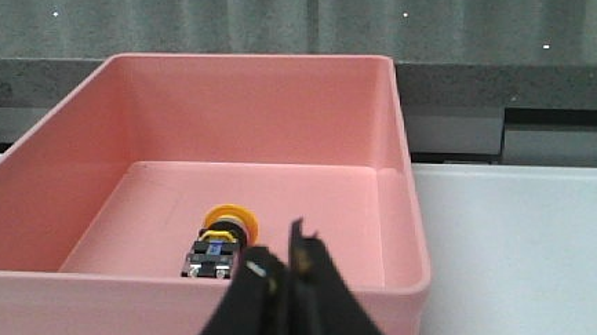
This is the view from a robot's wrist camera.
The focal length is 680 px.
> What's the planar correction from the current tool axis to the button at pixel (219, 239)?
left 0.038 meters and down 0.153 meters
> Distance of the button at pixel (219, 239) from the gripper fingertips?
0.311 meters
